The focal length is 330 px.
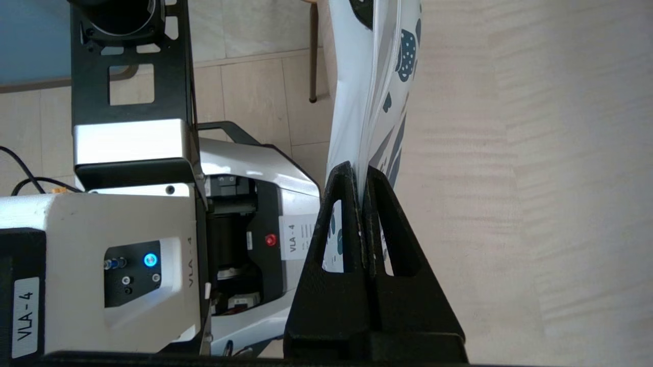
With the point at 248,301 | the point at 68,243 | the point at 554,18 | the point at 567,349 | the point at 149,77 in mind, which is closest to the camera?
the point at 68,243

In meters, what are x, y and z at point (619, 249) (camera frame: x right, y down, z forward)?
(0.226, 0.055, 0.250)

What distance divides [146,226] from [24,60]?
104.2cm

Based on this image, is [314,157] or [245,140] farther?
[314,157]

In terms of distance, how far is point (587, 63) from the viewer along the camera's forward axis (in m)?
0.271

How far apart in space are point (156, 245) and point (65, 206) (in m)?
0.250

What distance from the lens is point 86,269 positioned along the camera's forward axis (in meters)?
0.232

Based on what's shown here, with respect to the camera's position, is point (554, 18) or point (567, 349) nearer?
point (567, 349)

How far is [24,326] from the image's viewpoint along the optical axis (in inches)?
7.20

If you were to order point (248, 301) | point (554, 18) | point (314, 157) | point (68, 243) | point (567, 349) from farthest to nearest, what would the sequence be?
point (314, 157) → point (248, 301) → point (554, 18) → point (567, 349) → point (68, 243)

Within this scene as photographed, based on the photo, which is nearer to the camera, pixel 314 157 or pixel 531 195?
pixel 531 195

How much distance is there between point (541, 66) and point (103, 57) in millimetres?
524

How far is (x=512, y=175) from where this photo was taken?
0.261 meters

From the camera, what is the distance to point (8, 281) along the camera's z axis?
178 mm

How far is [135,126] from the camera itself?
1.419 feet

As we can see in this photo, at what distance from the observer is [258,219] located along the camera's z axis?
0.793 metres

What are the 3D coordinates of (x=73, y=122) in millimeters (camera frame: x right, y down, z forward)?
(-338, -75, 432)

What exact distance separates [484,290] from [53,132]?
1.383 m

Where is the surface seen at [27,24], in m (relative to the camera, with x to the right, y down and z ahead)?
(-0.766, -0.392, 0.834)

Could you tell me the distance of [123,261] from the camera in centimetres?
43.3

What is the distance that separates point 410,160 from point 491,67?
0.345 ft

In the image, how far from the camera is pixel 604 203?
255mm

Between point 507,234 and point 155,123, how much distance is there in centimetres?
42.8
